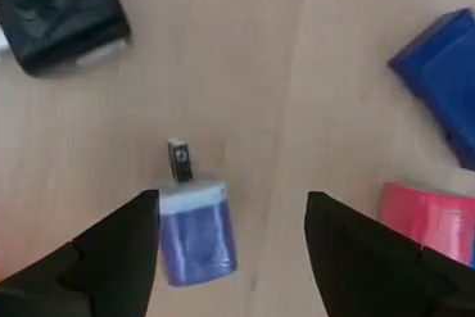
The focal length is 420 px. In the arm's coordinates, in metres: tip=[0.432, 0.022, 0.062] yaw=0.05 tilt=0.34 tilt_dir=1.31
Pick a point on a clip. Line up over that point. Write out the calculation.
Clip: at (181, 162)
Going straight down, the gripper lands at: (210, 188)
Gap right in the picture ~ -0.008 m
Gap up in the picture ~ 0.007 m
Picture right, in the arm's axes = (cos(yaw), sin(yaw)) = (cos(0.05), sin(0.05)) = (0.999, 0.050)
Picture up, in the arm's axes = (-sin(yaw), cos(yaw)) = (-0.050, 0.999)
Move = gap right * picture right + gap up * picture up = -0.008 * (0.999, 0.050) + 0.007 * (-0.050, 0.999) = (-0.008, 0.007) m
New position = tip + move = (0.432, 0.022) + (-0.008, 0.007) = (0.424, 0.029) m
Distance to move = sqrt((-0.008)**2 + 0.007**2) = 0.011 m
Lined up before the move (within 0.02 m)? 0.011 < 0.02, so yes
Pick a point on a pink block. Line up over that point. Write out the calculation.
Pink block: at (426, 226)
Going straight down, the gripper lands at: (210, 188)
Gap right in the picture ~ 0.086 m
Gap up in the picture ~ -0.017 m
Picture right, in the arm's axes = (cos(yaw), sin(yaw)) = (cos(0.05), sin(0.05)) = (0.999, 0.050)
Picture up, in the arm's axes = (-sin(yaw), cos(yaw)) = (-0.050, 0.999)
Move = gap right * picture right + gap up * picture up = 0.086 * (0.999, 0.050) + (-0.017) * (-0.050, 0.999) = (0.087, -0.013) m
New position = tip + move = (0.432, 0.022) + (0.087, -0.013) = (0.519, 0.009) m
Distance to move = sqrt(0.087**2 + (-0.013)**2) = 0.088 m
Lined up before the move (within 0.02 m)? 0.088 >= 0.02, so no
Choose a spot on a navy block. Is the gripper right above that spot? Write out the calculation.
Navy block: at (473, 87)
Going straight down, the gripper lands at: (210, 188)
Gap right in the picture ~ 0.111 m
Gap up in the picture ~ 0.036 m
Picture right, in the arm's axes = (cos(yaw), sin(yaw)) = (cos(0.05), sin(0.05)) = (0.999, 0.050)
Picture up, in the arm's axes = (-sin(yaw), cos(yaw)) = (-0.050, 0.999)
Move = gap right * picture right + gap up * picture up = 0.111 * (0.999, 0.050) + 0.036 * (-0.050, 0.999) = (0.109, 0.042) m
New position = tip + move = (0.432, 0.022) + (0.109, 0.042) = (0.541, 0.064) m
Distance to move = sqrt(0.109**2 + 0.042**2) = 0.117 m
Lined up (within 0.02 m)? 0.117 >= 0.02, so no
